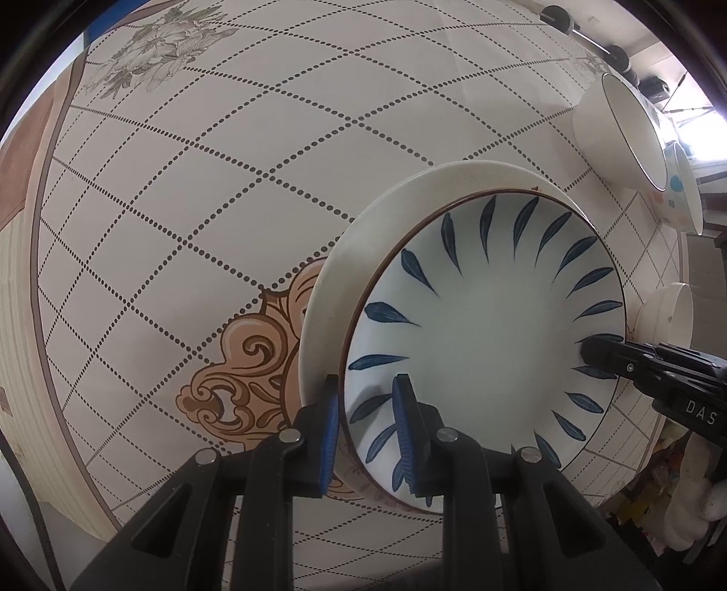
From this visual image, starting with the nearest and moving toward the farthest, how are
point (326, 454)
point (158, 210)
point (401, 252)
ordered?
point (326, 454) → point (401, 252) → point (158, 210)

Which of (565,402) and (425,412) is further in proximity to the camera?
(565,402)

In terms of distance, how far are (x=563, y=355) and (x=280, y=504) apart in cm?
17.9

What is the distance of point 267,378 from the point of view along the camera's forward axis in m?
0.156

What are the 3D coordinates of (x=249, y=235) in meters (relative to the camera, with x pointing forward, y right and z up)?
(0.145, -0.066, 0.042)

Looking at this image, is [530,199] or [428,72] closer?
[530,199]

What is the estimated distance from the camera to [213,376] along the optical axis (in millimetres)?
151

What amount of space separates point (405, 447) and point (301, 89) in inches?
7.94

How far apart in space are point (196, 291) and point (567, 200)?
223mm

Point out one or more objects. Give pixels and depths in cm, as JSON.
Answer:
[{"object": "blue-leaf plate", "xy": [481, 336], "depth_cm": 14.2}, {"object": "round table", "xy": [191, 191], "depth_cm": 13.7}]

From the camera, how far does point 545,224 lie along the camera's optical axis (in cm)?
12.2

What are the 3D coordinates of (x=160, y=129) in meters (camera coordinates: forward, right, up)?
(0.126, -0.145, 0.127)

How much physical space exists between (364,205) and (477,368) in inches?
4.40

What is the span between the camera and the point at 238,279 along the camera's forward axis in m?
0.147

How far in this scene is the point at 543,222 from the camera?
0.122 m

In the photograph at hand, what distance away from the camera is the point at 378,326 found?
0.390ft

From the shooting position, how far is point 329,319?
0.111 m

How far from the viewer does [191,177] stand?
0.444 ft
